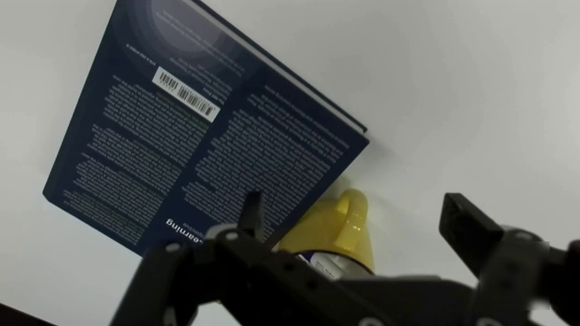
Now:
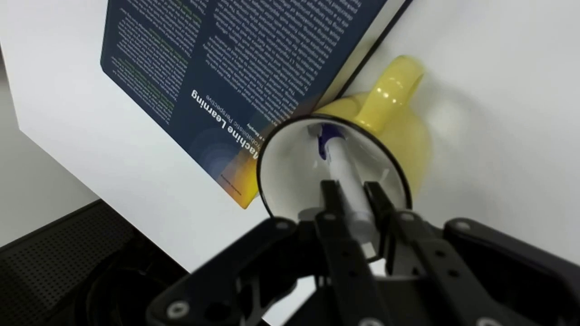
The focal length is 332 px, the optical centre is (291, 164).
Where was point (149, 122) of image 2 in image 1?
[90, 231]
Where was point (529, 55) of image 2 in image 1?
[416, 188]
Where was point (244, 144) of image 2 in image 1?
hidden
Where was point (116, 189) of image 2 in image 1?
[35, 294]
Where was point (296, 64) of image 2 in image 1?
[273, 205]
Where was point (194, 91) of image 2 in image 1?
[169, 220]
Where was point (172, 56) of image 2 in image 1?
[145, 193]
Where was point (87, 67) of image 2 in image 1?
[0, 182]
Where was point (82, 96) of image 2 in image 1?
out of view
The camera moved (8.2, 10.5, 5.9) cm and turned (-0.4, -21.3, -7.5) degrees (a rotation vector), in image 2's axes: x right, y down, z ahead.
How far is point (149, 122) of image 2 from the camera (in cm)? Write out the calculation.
Same point in image 1: (90, 231)
Lens distortion: small
With the camera's turn undone = (90, 231) rotated by (0.4, 21.3, 7.5) degrees = (227, 204)
Parallax in y = 204 − 122 = 82 px
Pixels from centre = 204 − 164 = 40 px
Depth = (focal length × move down − pixels from centre × move ahead) / parallax = (332 × 10.5 − 40 × 5.9) / 82 = (3486 − 236) / 82 = 3250 / 82 = 39.6 cm
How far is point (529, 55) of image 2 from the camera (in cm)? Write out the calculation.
Same point in image 1: (416, 188)
Lens distortion: small
With the camera's turn undone = (416, 188) rotated by (0.4, 21.3, 7.5) degrees = (583, 221)
Parallax in y = 221 − 55 = 166 px
Pixels from centre = 221 − 164 = 57 px
Depth = (focal length × move down − pixels from centre × move ahead) / parallax = (332 × 10.5 − 57 × 5.9) / 166 = (3486 − 336.3) / 166 = 3149.7 / 166 = 19.0 cm
